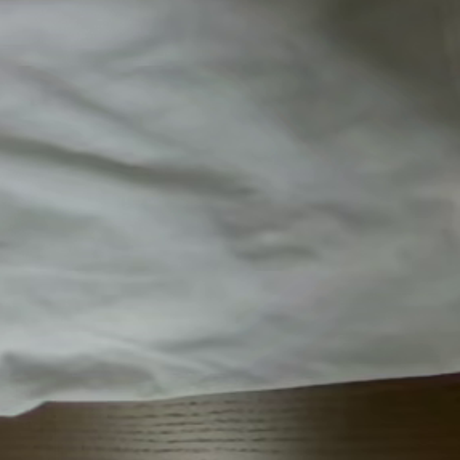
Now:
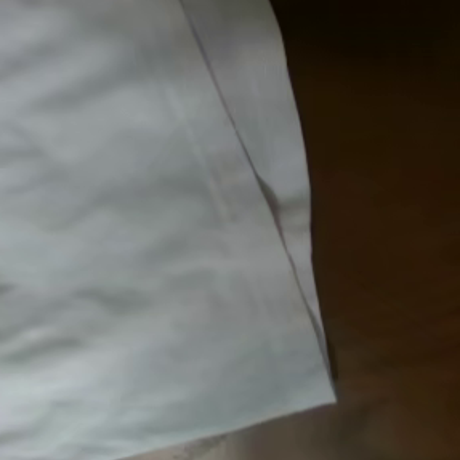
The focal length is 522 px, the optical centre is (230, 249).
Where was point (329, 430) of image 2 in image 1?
out of view
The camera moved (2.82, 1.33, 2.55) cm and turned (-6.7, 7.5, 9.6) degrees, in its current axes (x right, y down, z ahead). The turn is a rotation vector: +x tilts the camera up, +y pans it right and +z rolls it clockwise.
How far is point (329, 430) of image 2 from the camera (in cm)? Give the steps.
In image 1: out of view, so can't triangulate
Depth ≈ 24.8 cm
